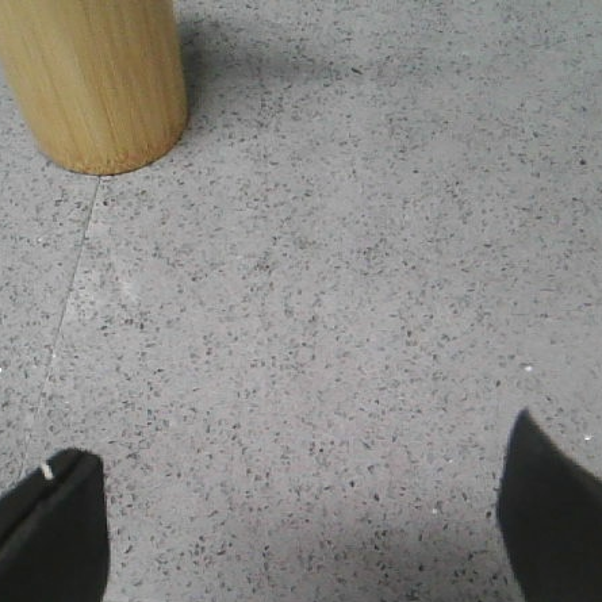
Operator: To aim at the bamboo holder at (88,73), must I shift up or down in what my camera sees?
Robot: Needs to go up.
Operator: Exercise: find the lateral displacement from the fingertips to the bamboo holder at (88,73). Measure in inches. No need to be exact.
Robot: Just about 3 inches to the left.
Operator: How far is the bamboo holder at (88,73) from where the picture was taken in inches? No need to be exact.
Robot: I'd estimate 11 inches.
